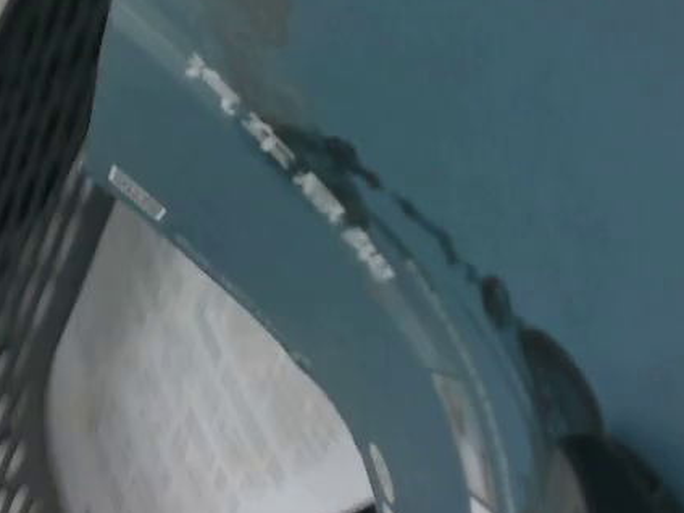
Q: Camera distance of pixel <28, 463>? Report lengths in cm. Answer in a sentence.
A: The depth of pixel <28, 463> is 42.0 cm.
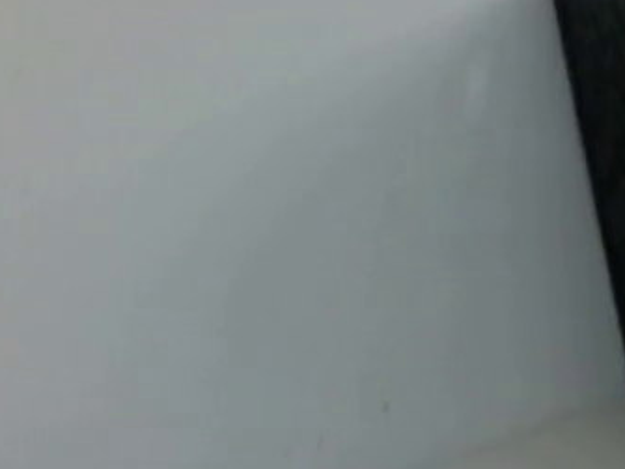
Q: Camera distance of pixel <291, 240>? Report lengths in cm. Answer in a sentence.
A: The depth of pixel <291, 240> is 57.9 cm.
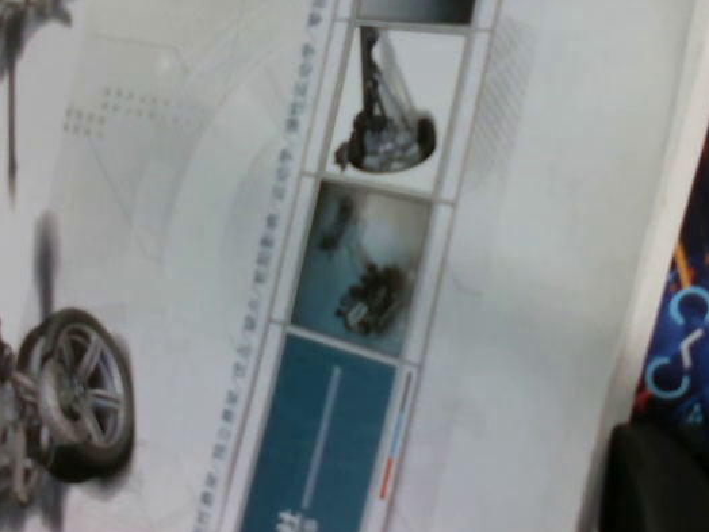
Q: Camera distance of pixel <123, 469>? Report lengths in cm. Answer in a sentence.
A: The depth of pixel <123, 469> is 16.4 cm.
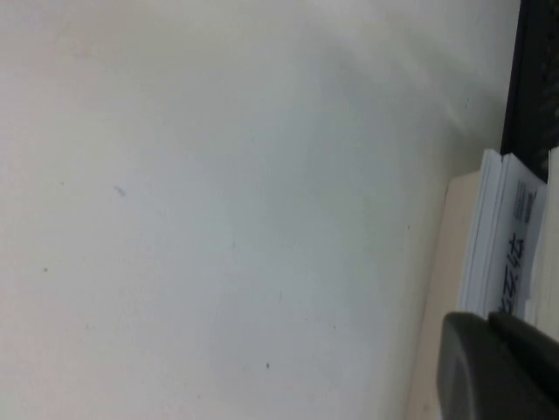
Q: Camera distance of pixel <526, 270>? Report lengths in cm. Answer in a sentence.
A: The depth of pixel <526, 270> is 31.5 cm.
